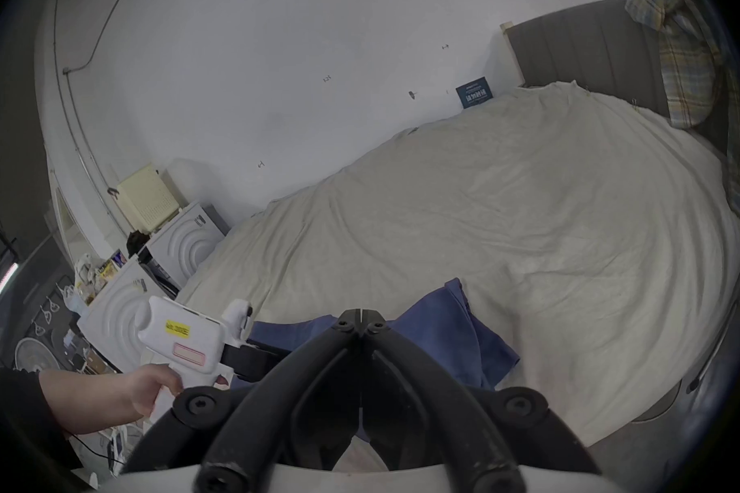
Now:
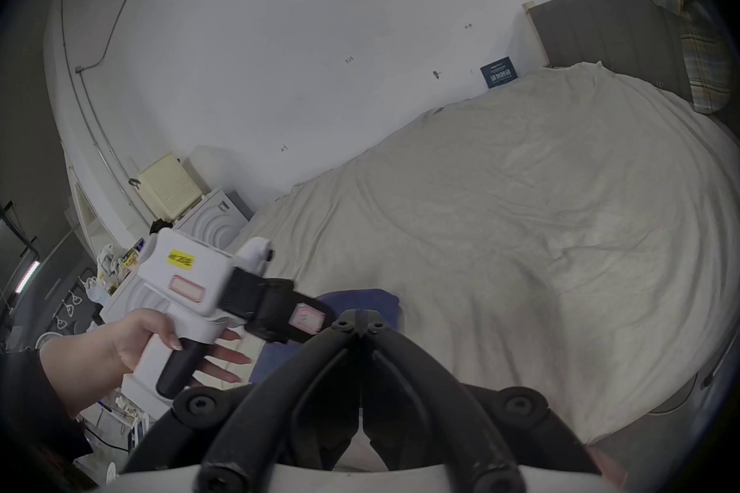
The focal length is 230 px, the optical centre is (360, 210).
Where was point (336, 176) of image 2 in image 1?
[310, 194]
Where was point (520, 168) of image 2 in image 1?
[487, 191]
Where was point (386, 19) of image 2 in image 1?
[365, 38]
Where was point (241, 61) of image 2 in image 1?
[222, 75]
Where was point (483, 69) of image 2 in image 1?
[459, 89]
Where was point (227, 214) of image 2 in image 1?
[203, 229]
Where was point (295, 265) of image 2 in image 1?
[266, 285]
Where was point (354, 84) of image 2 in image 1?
[331, 103]
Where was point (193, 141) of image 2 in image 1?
[172, 153]
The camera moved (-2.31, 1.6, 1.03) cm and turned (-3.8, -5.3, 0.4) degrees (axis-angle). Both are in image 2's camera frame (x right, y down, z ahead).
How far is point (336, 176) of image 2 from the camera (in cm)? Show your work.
Match in image 1: (310, 194)
Lens distortion: small
Without the rotation = (310, 194) rotated by (3.8, 5.3, -0.4) degrees = (331, 179)
Disparity in x = 331 − 336 = -5 px, too small to triangulate
Estimated depth ≈ 107.4 cm
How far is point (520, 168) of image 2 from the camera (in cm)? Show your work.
Match in image 1: (487, 191)
Lens distortion: too large to triangulate
Estimated depth ≈ 37.3 cm
